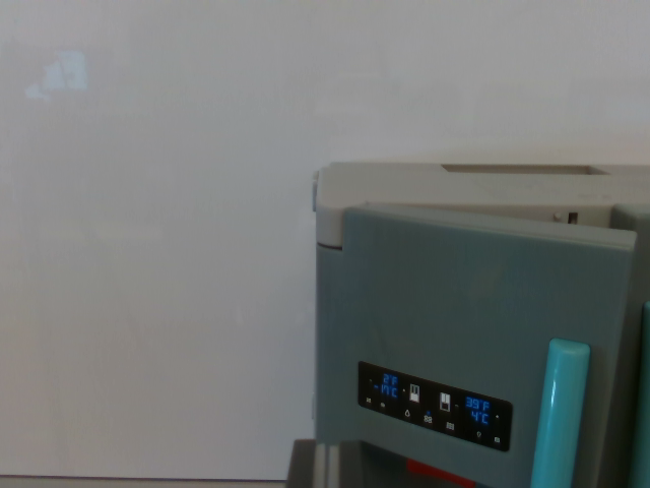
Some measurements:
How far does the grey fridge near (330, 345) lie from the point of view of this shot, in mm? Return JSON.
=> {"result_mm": 374}
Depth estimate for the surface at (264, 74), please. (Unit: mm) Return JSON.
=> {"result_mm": 465}
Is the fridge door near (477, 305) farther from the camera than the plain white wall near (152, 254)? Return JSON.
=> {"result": false}
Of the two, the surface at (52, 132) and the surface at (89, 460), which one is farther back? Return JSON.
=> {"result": "surface at (89, 460)"}
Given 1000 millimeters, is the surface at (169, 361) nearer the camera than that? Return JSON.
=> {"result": true}
